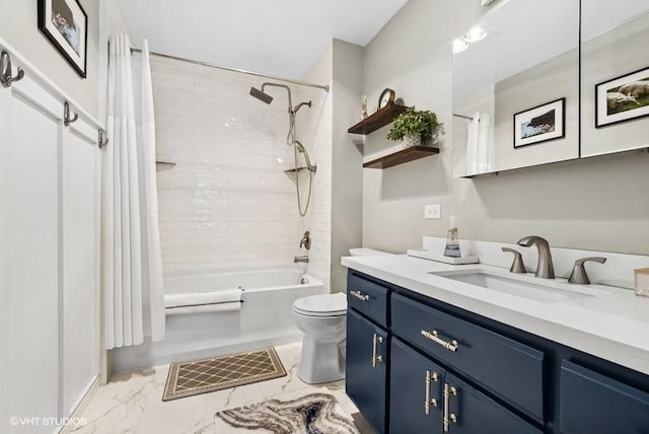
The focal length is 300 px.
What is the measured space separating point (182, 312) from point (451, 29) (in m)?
2.65

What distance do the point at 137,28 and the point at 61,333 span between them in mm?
2450

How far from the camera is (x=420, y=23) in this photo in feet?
6.84

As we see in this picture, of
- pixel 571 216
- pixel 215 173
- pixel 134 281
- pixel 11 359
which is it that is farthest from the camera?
pixel 215 173

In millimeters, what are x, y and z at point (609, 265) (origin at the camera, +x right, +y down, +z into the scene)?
(1022, 172, 1071)

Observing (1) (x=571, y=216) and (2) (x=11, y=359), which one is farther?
(1) (x=571, y=216)

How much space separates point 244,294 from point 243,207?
1.22 m

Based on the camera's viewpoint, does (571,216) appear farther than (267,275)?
No

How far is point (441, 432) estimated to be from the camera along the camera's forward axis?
0.99m

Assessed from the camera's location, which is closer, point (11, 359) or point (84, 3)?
point (11, 359)

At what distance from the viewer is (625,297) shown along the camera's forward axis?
34.7 inches

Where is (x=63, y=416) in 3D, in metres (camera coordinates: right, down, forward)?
(-1.23, 0.94, 1.41)

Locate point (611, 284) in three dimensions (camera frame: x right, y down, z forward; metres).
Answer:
(1.02, 0.24, 1.06)

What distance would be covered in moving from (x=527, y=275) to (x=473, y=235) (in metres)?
0.42

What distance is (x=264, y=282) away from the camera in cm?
328

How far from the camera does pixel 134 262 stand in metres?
2.02

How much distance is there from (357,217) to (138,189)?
5.68 feet

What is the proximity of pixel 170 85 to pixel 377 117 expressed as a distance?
7.41 feet

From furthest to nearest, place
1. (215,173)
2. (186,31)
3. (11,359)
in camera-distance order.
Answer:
(215,173) > (186,31) > (11,359)

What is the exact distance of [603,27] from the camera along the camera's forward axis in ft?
3.56

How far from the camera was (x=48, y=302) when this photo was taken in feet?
4.17

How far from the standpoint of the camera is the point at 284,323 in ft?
8.44

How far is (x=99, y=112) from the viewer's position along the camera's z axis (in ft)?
6.18
